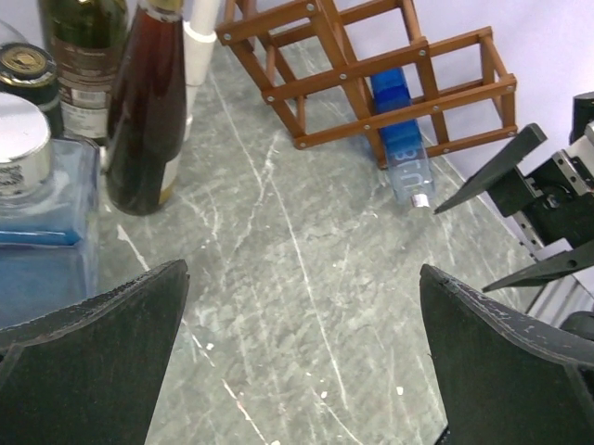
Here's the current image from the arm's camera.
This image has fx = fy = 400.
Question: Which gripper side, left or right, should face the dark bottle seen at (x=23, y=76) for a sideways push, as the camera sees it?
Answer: Left.

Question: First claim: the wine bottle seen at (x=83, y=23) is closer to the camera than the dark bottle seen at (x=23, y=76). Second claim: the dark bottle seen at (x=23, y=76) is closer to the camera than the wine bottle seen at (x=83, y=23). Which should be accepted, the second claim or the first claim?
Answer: The second claim.

